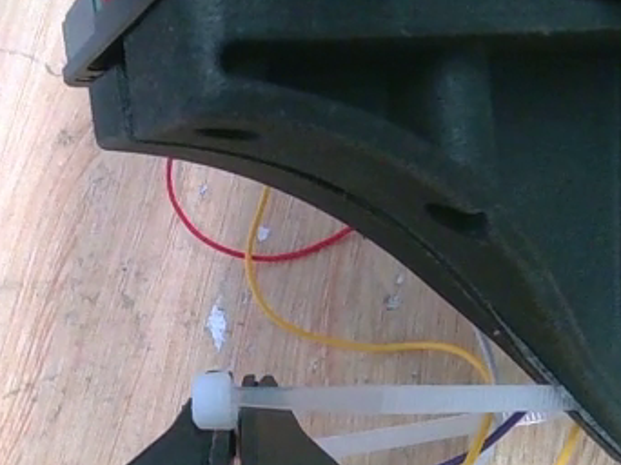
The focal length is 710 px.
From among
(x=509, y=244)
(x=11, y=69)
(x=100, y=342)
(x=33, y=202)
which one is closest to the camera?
(x=509, y=244)

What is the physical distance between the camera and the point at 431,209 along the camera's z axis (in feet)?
0.32

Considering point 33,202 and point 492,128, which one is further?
point 33,202

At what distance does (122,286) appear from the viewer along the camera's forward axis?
0.27 meters

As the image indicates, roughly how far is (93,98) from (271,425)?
0.06 m

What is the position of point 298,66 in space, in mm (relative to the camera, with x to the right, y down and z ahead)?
(-1, -17, 78)

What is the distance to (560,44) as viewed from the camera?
0.10 meters

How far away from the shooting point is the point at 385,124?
0.259ft

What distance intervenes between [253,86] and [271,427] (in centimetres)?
5.6

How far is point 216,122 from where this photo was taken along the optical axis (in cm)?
7.3

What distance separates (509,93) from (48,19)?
12.15 inches

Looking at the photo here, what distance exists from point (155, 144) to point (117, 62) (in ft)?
0.04

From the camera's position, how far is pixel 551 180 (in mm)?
106

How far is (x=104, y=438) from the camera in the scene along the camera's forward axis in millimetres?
247

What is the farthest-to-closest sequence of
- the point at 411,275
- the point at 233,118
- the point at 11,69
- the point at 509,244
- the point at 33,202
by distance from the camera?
the point at 11,69 → the point at 33,202 → the point at 411,275 → the point at 509,244 → the point at 233,118

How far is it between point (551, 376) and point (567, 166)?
37 mm

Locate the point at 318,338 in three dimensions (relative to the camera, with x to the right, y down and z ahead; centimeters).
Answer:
(0.2, 3.3, 21.7)

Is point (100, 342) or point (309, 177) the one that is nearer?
point (309, 177)

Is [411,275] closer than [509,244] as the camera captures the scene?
No

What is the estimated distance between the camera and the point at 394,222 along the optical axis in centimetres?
10.7

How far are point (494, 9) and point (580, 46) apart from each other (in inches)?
0.86

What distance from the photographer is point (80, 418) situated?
0.26 m

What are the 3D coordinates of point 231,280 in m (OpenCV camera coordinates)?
(-0.028, 0.017, 0.244)
